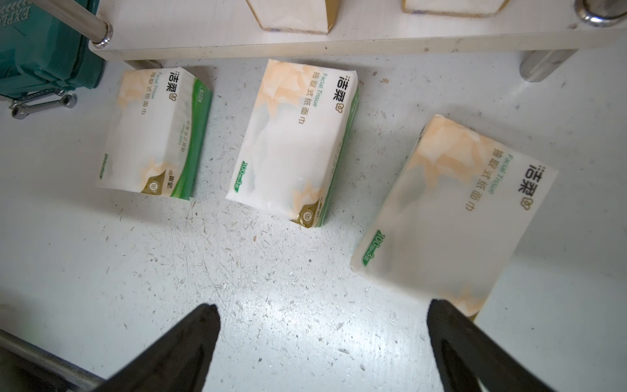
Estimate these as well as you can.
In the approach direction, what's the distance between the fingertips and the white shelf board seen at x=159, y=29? 22.4 cm
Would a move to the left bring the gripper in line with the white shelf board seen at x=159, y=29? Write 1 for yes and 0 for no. 1
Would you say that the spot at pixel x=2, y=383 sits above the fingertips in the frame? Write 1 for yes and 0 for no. 0
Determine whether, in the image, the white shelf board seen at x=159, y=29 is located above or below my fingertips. above
